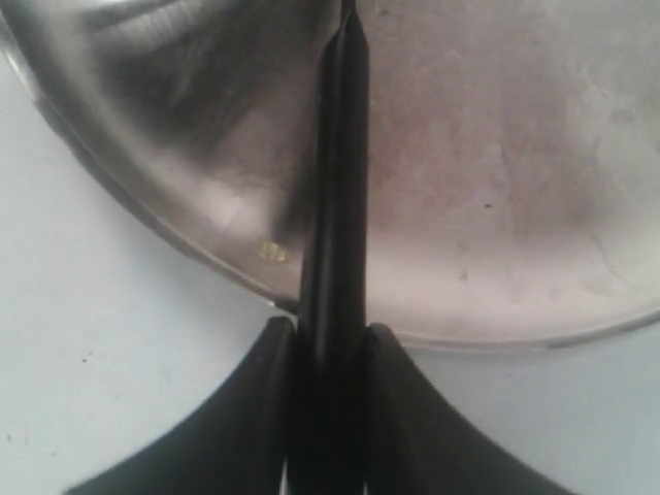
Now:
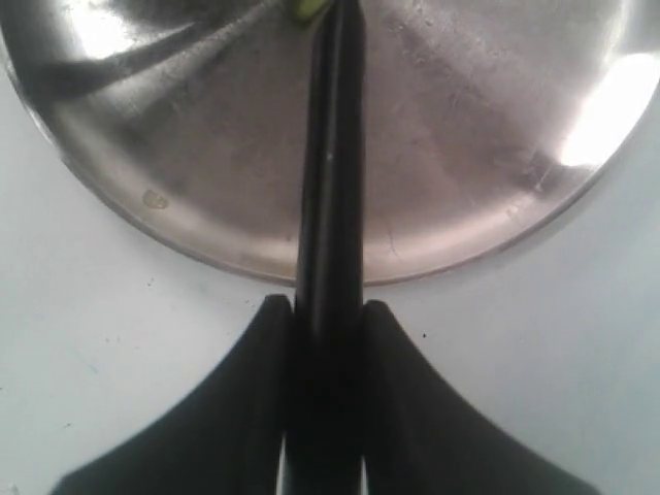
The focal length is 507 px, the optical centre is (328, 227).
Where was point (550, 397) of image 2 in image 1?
out of view
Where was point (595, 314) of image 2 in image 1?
out of view
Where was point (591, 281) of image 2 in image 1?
out of view
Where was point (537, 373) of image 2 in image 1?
out of view
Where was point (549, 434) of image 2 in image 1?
out of view
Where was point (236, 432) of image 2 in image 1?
on the gripper
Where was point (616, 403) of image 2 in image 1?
out of view
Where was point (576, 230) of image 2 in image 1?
out of view
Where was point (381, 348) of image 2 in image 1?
on the gripper
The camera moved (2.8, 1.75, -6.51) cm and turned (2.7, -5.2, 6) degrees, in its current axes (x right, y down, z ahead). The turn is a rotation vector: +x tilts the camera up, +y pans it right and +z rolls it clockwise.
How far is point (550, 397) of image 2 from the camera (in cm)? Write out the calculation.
In image 1: out of view, so can't triangulate
Estimated depth ≈ 19.6 cm
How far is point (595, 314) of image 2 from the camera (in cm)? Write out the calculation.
In image 1: out of view, so can't triangulate
Estimated depth ≈ 19.6 cm
